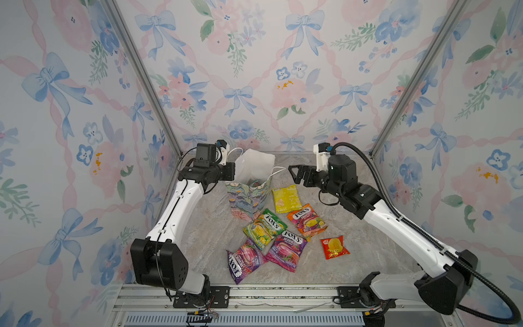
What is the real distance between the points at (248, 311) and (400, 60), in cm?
116.9
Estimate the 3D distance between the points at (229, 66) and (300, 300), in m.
0.992
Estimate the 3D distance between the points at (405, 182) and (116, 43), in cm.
136.6
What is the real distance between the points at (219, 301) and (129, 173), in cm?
59.9
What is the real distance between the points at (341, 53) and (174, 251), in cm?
93.6
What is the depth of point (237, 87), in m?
0.959
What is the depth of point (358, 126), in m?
1.127
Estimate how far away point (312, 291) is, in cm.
78.4
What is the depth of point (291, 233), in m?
0.893
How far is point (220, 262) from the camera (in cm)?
83.5
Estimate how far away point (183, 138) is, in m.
1.191
